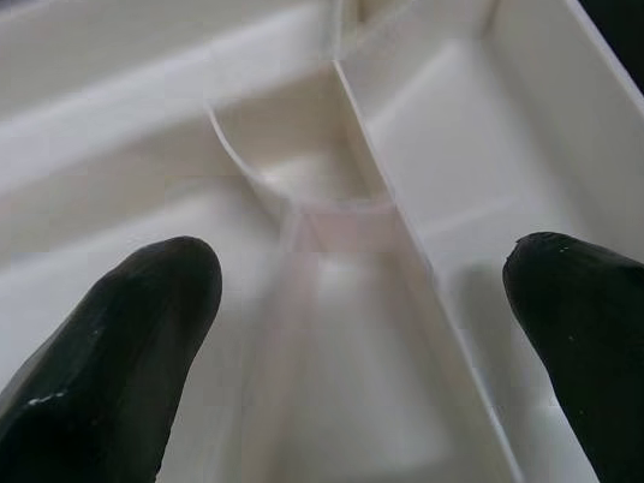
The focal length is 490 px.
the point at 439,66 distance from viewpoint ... 133 millimeters
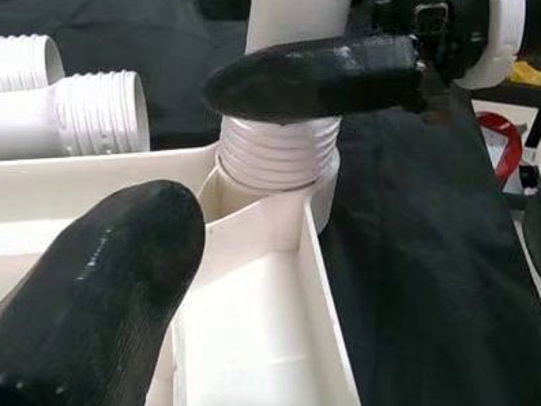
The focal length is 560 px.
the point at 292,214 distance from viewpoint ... 250 millimeters
